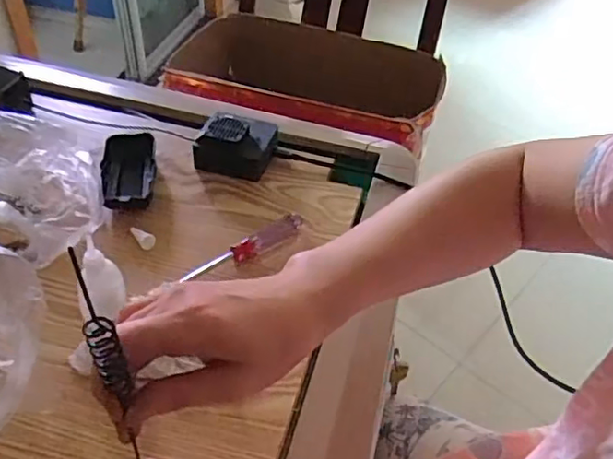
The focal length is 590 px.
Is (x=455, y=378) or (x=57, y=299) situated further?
(x=455, y=378)

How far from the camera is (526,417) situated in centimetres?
132.0

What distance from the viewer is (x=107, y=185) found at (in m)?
0.612

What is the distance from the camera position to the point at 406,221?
0.365m

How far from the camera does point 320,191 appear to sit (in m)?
0.640

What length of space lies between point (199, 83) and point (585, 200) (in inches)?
24.67

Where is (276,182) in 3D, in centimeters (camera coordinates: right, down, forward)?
(-3.3, -5.2, 64.5)

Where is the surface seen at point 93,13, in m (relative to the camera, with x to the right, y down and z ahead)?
(-0.866, -0.881, 2.416)

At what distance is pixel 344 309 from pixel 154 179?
0.355 meters

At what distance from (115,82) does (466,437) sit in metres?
0.613

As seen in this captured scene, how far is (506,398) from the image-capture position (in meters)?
1.356

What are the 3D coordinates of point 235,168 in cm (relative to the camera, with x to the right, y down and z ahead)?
(-7.7, -6.7, 64.5)

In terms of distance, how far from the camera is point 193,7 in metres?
2.526

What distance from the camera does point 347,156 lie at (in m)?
0.694

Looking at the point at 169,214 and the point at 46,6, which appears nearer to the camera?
the point at 169,214

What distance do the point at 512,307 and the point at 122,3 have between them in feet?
6.864

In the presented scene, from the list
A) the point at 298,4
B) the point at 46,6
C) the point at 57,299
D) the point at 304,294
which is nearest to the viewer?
the point at 304,294

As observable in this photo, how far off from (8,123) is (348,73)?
1.916 ft

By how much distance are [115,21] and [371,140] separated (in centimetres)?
207.1

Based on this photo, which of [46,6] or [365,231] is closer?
[365,231]

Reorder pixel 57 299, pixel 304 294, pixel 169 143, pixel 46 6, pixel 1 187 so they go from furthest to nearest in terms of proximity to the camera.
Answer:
pixel 46 6
pixel 169 143
pixel 1 187
pixel 57 299
pixel 304 294

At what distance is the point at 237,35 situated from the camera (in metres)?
0.997

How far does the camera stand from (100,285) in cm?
48.3
